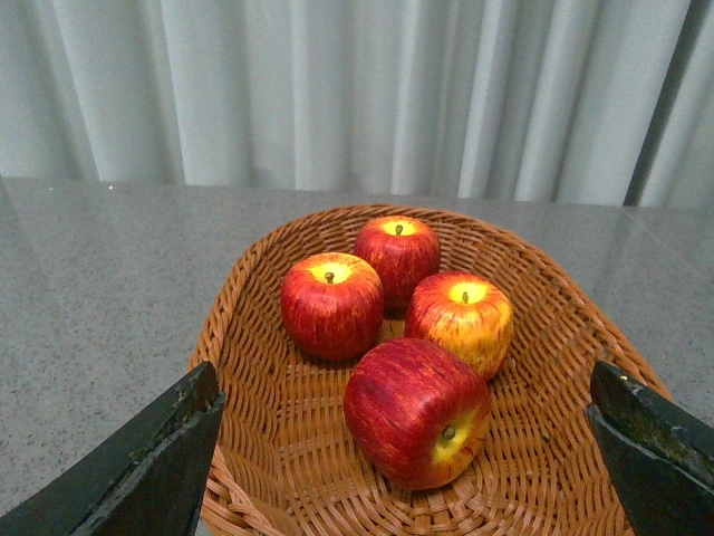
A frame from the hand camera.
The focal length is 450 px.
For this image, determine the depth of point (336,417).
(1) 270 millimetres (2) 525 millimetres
1
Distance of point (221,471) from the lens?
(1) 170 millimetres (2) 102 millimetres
1
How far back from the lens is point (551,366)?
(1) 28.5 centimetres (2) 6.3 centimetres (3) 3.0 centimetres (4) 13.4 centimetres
1
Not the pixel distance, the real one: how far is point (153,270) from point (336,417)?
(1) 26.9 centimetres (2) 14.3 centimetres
1
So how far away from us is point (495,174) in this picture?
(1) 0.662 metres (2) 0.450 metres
1
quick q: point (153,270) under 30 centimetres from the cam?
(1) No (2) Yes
1
